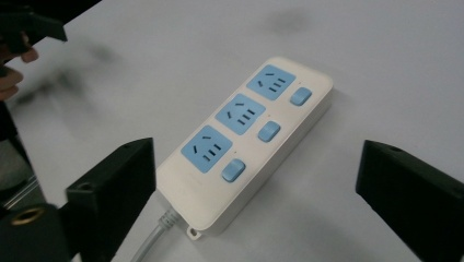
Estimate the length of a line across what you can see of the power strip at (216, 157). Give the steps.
True span ≈ 7.4 cm
Edges: (190, 135), (256, 192)
Span in pixels = √((256 - 190)² + (192 - 135)²) = 87 px
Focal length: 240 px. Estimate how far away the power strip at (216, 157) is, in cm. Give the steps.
Distance from the camera = focal length × true span / span in pixels = 240 × 7.4 / 87 = 20.4 cm
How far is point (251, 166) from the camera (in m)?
0.179
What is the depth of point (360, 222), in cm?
16.6
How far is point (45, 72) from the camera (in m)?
0.402
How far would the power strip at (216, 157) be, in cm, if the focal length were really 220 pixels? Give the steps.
Distance from the camera = focal length × true span / span in pixels = 220 × 7.4 / 87 = 18.7 cm
